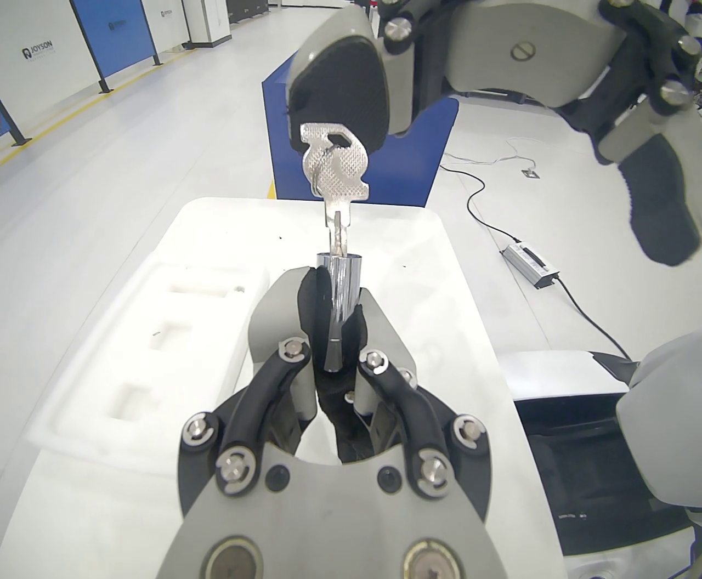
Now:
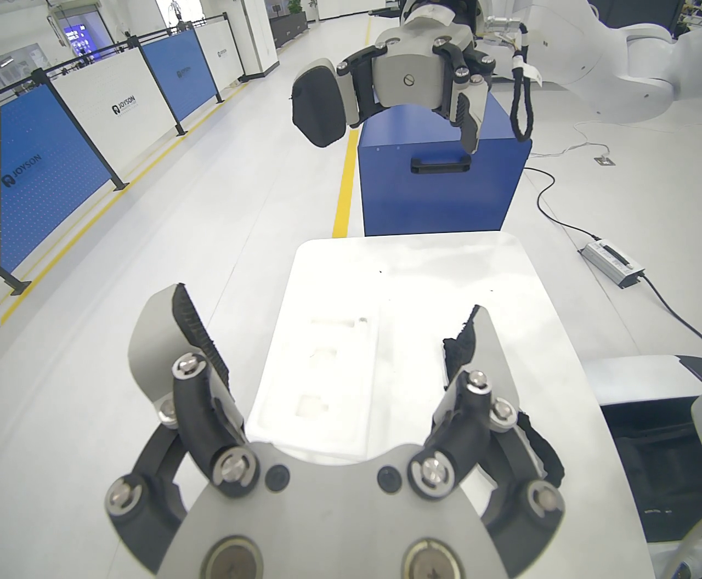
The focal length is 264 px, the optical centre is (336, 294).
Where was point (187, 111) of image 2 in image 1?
[116, 67]
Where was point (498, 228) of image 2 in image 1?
[421, 204]
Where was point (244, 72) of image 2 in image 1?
[190, 39]
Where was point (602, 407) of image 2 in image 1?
[516, 402]
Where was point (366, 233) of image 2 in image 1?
[277, 198]
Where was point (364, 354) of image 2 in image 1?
[230, 332]
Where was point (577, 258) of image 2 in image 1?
[499, 258]
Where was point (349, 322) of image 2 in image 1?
[221, 292]
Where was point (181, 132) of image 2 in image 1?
[105, 90]
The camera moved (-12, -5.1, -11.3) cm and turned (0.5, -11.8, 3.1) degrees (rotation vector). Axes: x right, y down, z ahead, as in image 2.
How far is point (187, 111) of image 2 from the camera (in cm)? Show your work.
In image 1: (116, 67)
Lens distortion: too large to triangulate
Estimated depth ≈ 379.8 cm
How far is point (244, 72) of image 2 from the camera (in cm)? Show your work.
In image 1: (190, 39)
Lens distortion: too large to triangulate
Estimated depth ≈ 516.0 cm
